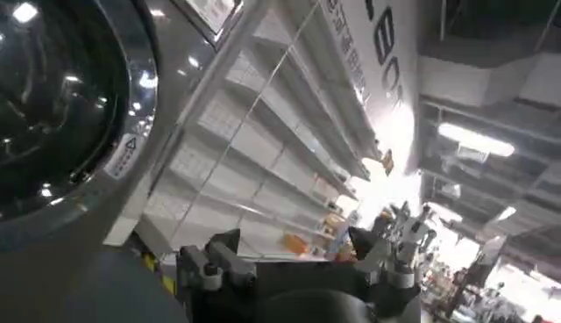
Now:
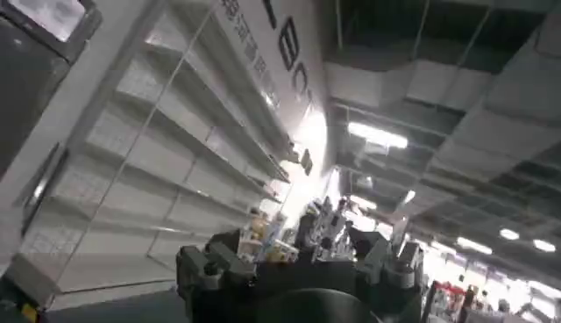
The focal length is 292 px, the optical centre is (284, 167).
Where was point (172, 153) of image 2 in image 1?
[264, 140]
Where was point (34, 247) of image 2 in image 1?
[154, 209]
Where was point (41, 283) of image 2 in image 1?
[158, 240]
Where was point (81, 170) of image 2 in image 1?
[193, 149]
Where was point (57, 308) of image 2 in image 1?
[168, 263]
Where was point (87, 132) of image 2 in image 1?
[199, 115]
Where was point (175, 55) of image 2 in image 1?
[280, 48]
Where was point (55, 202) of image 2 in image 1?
[172, 174]
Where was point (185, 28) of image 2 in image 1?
[289, 21]
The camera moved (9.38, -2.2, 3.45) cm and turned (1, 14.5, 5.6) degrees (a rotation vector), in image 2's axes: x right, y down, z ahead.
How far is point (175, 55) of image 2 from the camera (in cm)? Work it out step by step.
In image 1: (280, 48)
Lens distortion: small
Corrected for the turn = (280, 48) rotated by (-1, -14.5, -5.6) degrees = (193, 54)
Disparity in x = 193 - 175 = 18 px
Pixels from centre = 193 - 284 = -91 px
Depth = (focal length * move right - pixels from centre * move ahead) / disparity = (292 * 9.38 - (-91) * 3.45) / 18 = (2738.96 - (-313.95)) / 18 = 3052.91 / 18 = 169.6 cm
